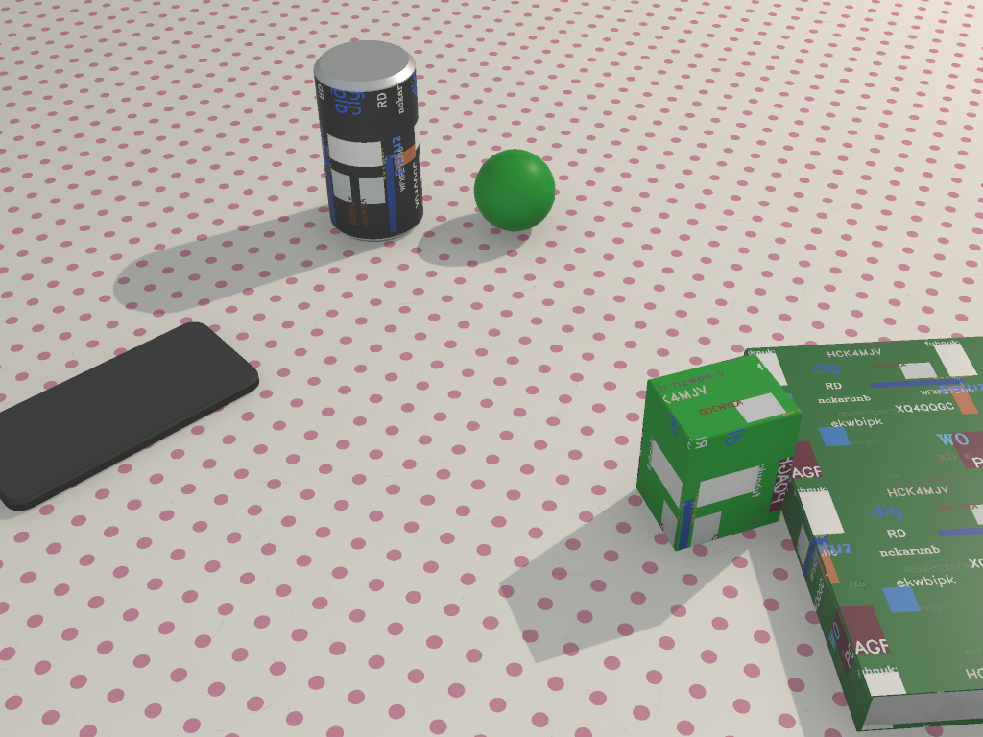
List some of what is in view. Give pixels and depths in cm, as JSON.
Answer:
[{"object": "box", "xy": [716, 450], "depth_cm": 58.1}, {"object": "phone", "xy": [116, 412], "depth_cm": 69.4}]

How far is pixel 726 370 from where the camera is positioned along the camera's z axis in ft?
2.00

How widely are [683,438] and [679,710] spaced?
0.13 m

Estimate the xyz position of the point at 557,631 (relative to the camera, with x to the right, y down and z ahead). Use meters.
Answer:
(0.032, 0.128, 0.586)

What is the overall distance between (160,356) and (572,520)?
0.902ft

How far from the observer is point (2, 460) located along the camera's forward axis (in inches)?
26.19

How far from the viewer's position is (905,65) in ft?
3.37

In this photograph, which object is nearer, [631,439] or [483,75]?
[631,439]

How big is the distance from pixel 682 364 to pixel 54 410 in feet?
1.22

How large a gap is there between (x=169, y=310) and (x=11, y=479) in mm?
167

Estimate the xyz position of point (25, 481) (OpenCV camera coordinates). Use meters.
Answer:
(-0.253, 0.061, 0.653)

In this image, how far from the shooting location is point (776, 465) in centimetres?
60.5

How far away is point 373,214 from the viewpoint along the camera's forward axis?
815 mm

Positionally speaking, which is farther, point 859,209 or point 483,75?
point 483,75

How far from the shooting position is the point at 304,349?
2.453 feet

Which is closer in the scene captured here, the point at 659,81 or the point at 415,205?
the point at 415,205

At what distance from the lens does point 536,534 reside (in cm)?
63.3

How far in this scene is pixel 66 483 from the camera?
65.5 centimetres
